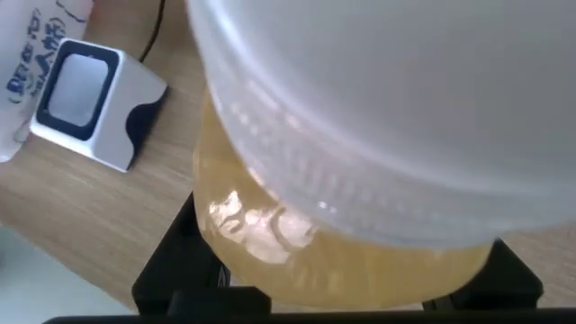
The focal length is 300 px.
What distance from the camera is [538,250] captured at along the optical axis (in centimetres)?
19.6

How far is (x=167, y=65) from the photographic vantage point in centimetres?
32.8

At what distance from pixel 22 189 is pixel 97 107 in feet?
0.472

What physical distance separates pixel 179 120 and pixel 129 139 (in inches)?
2.07

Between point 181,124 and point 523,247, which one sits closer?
point 523,247

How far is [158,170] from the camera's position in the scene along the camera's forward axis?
28.5cm

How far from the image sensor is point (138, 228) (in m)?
0.269

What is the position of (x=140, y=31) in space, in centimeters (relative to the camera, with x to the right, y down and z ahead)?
(-18.0, -15.9, 35.8)

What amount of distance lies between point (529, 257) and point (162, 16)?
0.431 meters

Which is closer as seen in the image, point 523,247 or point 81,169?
point 523,247

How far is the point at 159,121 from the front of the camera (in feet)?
1.003

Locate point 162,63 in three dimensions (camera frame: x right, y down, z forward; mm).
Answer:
(-142, -110, 331)

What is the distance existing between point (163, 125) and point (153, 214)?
9.2 cm

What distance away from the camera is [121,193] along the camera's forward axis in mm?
286

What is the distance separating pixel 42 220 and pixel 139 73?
0.589ft

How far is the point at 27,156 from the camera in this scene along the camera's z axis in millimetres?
330

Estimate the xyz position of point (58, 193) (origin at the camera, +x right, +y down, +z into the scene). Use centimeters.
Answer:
(-23.8, 3.4, 30.3)

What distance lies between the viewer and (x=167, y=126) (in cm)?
30.1

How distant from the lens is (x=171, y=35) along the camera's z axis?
343 millimetres

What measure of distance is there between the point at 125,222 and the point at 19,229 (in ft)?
0.412
